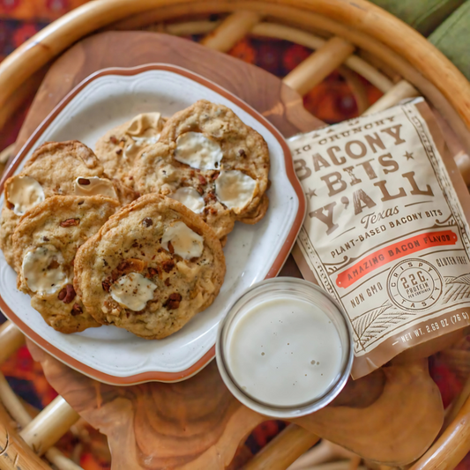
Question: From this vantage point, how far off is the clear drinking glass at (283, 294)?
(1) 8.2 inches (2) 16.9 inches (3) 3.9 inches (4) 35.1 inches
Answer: 2

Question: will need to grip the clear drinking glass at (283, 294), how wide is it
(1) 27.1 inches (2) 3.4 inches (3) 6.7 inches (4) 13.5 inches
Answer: 2

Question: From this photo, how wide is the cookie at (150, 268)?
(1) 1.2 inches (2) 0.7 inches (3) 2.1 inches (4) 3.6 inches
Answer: 4

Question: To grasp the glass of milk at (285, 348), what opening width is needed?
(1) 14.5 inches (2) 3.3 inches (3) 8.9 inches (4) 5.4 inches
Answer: 2

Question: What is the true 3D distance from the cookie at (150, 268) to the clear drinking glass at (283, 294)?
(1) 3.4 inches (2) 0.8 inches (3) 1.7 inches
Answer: 1

